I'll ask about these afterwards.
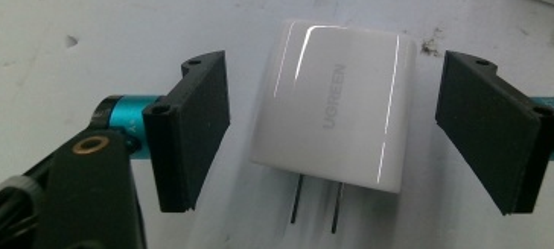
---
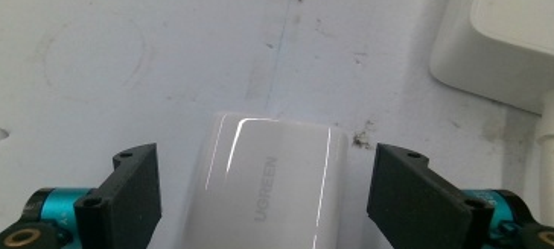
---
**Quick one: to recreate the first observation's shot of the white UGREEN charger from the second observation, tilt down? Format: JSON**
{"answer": "yes"}

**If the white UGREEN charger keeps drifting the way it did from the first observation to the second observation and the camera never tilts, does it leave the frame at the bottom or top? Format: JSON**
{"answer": "bottom"}

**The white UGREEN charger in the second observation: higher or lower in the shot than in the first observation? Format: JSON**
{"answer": "lower"}

